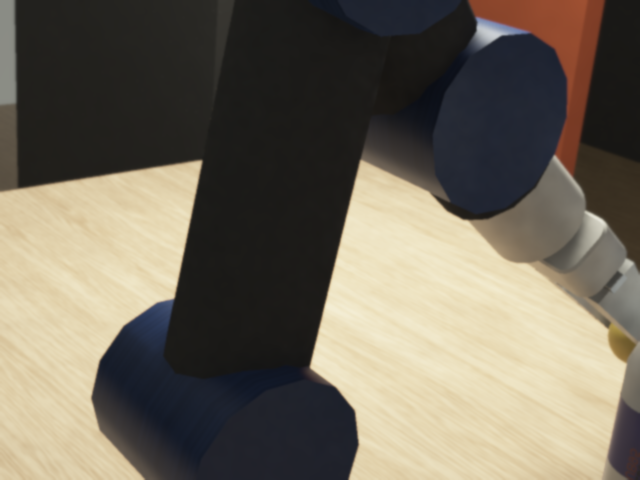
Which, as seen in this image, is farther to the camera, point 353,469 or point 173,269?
point 173,269

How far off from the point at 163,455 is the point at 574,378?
537 mm

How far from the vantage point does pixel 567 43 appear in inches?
87.56

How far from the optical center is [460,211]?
672 mm

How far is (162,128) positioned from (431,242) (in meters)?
0.82

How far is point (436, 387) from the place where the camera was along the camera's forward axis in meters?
0.95

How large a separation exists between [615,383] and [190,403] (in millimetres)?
553

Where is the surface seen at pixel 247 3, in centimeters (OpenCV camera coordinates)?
(-3.4, -11.2, 52.0)

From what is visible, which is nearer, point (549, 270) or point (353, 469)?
point (549, 270)

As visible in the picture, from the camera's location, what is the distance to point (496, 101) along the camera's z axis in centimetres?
59.7

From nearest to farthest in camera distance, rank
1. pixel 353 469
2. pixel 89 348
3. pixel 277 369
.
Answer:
1. pixel 277 369
2. pixel 353 469
3. pixel 89 348

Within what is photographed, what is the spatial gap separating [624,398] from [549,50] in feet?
0.81

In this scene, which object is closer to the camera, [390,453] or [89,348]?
[390,453]

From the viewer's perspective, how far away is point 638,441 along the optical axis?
0.71m

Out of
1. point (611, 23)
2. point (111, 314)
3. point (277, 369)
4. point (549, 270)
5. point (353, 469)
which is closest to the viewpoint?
point (277, 369)

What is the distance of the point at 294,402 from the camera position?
0.55 meters

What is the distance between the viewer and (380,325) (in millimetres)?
1059

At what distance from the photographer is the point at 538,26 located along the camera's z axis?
2272mm

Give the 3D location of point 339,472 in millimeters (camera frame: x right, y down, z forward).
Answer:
(11, 125, 590)

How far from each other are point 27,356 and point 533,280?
0.55 metres

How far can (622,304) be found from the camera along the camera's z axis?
2.388 ft

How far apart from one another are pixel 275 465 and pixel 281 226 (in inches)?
4.90

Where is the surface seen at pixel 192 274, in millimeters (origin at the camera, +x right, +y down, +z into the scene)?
(-65, 18, 555)
